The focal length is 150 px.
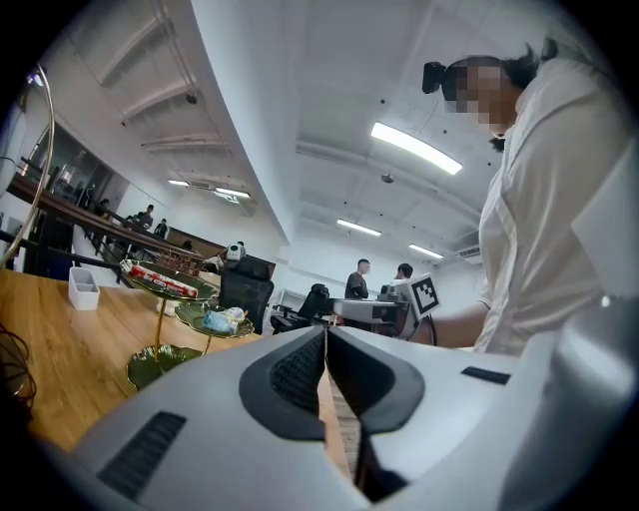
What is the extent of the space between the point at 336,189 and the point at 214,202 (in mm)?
4441

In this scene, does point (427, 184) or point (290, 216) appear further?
point (290, 216)

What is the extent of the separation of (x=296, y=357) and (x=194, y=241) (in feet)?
20.138

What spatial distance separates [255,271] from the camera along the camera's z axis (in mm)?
1369

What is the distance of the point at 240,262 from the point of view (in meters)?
1.301

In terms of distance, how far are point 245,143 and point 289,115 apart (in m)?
1.103

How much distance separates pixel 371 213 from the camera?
3.961 meters

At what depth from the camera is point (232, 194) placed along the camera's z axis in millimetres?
4074

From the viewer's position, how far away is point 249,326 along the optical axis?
1.148 feet

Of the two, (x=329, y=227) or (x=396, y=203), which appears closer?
(x=396, y=203)

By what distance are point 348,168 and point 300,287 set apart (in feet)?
11.781

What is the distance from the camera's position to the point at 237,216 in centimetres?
474.6

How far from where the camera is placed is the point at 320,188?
3.587 meters

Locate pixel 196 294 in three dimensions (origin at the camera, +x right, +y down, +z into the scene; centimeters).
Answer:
(-20.5, 6.7, 20.2)

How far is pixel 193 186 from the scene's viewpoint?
3.946 meters

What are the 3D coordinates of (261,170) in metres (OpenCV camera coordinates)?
(-0.805, -1.130, 1.788)

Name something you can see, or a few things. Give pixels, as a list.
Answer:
- dish [165, 289]

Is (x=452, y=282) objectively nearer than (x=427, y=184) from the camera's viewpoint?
No
